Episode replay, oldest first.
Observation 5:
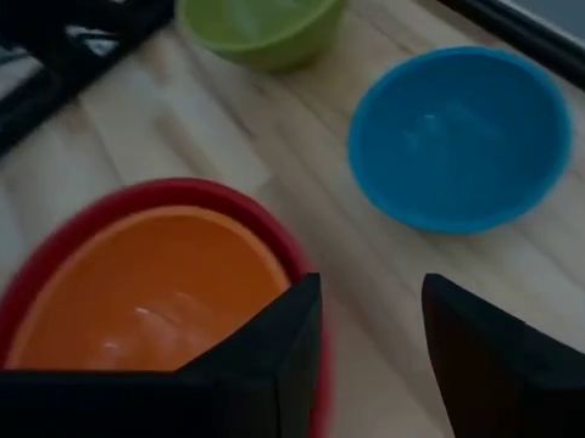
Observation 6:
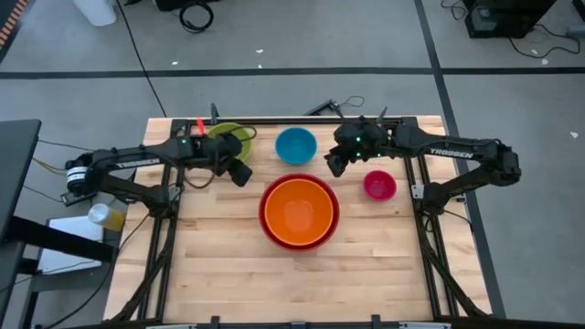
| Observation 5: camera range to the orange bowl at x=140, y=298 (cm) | 31.2 |
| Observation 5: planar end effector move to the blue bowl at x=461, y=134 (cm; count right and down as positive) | (+10.3, -0.6) |
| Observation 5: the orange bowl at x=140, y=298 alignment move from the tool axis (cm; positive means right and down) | (-16.2, +11.2) |
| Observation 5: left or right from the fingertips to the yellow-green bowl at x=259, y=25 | left |
